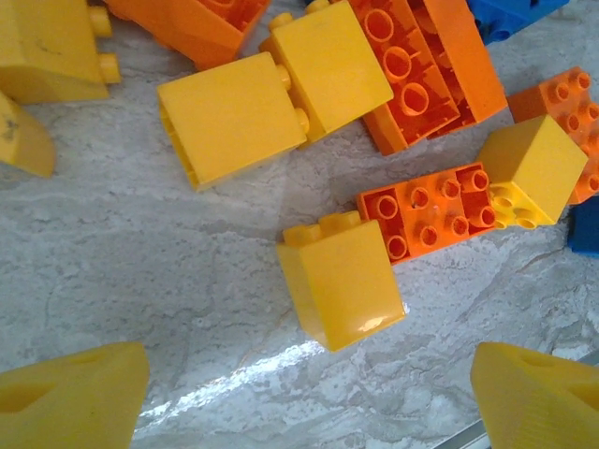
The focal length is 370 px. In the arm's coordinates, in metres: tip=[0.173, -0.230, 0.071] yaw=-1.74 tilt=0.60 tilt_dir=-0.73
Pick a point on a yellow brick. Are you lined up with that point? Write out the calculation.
Yellow brick: at (341, 281)
Going straight down, the gripper lands at: (258, 319)
Error right in the image ≈ 0.021 m
Error up in the image ≈ 0.017 m
Image right, in the arm's axes = (cos(yaw), sin(yaw)) = (cos(-1.74), sin(-1.74)) = (-0.168, -0.986)
Image up, in the arm's axes = (-sin(yaw), cos(yaw)) = (0.986, -0.168)
Move = error right * image right + error up * image up = 0.021 * (-0.168, -0.986) + 0.017 * (0.986, -0.168) = (0.013, -0.024) m
Target = tip + move = (0.173, -0.230) + (0.013, -0.024) = (0.186, -0.254) m
Distance to move = sqrt(0.013^2 + (-0.024)^2) = 0.027 m
Lined up (within 0.02 m)? 0.027 >= 0.02, so no
